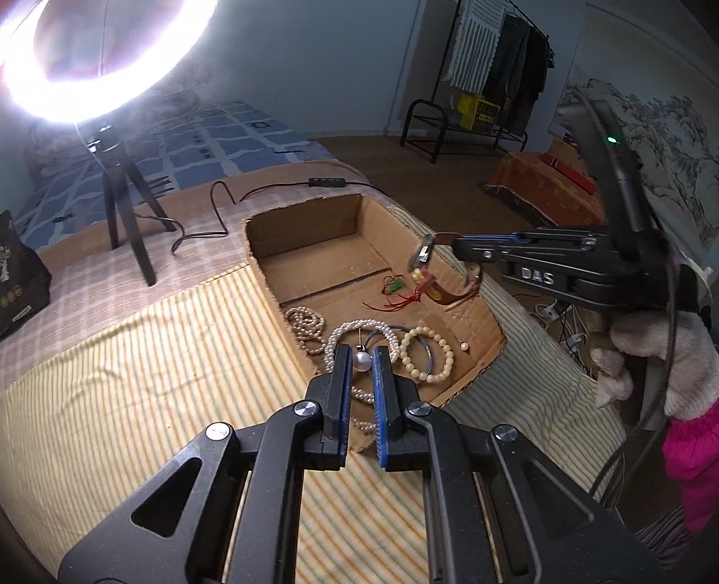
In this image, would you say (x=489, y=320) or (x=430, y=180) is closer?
(x=489, y=320)

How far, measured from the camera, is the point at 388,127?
1.882 metres

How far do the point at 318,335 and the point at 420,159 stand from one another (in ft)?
5.523

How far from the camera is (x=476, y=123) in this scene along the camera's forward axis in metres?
1.695

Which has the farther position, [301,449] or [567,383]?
[567,383]

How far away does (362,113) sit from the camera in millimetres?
1685

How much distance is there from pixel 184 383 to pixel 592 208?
169.6 centimetres

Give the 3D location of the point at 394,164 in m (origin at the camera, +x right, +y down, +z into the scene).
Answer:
(0.205, -0.734, 1.506)

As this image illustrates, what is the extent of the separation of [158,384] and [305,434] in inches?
8.62

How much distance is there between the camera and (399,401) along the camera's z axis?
86 millimetres

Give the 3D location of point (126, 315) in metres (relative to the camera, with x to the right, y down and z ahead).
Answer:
(-0.266, 0.029, 0.240)

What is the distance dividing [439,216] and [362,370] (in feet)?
3.547

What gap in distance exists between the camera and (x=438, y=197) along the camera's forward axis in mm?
1309

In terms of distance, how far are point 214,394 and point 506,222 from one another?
1.457 m

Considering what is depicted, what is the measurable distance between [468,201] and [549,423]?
1332 millimetres

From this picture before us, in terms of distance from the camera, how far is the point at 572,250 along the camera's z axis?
107mm

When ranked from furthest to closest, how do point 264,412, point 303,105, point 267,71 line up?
point 303,105 > point 267,71 > point 264,412

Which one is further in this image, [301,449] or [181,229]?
[181,229]

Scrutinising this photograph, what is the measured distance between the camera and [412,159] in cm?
161.8

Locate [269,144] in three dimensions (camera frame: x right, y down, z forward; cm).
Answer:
(-24.2, -39.5, 66.1)

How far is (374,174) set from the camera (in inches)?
53.76

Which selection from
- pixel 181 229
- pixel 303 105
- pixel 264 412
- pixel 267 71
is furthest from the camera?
pixel 303 105

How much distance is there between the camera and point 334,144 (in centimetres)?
160.1
